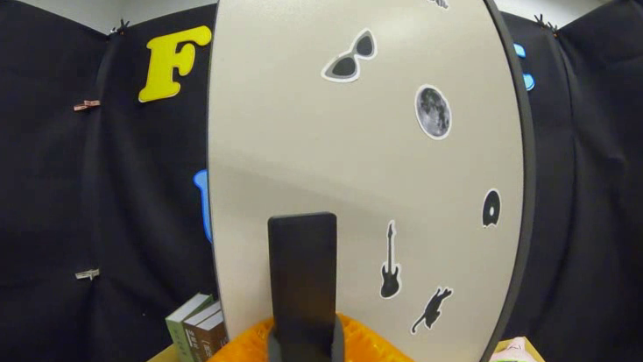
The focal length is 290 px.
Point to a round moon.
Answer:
(433, 111)

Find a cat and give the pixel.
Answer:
[432, 308]

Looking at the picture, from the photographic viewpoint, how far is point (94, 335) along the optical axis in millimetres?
657

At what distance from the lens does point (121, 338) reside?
0.735m

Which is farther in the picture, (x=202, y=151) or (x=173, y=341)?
(x=202, y=151)

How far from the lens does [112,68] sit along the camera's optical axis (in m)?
0.832

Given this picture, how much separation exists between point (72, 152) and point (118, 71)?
0.407 metres

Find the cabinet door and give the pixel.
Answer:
(345, 166)

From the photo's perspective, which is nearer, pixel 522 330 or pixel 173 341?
pixel 173 341

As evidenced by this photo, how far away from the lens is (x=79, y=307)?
2.064 feet

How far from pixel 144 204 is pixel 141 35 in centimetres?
79.4

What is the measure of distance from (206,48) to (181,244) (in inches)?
30.31

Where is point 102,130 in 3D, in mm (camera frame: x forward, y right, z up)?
(812, -795, 226)

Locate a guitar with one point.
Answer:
(390, 268)

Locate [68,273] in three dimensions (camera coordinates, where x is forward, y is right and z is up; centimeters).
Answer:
(62.9, -84.3, -34.5)

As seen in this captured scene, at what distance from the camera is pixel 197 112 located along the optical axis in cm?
84.7

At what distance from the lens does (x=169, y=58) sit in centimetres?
84.9

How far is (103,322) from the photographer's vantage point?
71.2 cm

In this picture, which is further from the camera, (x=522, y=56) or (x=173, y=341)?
(x=522, y=56)

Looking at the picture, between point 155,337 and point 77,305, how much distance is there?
1.149 ft

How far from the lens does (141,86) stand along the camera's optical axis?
2.807ft
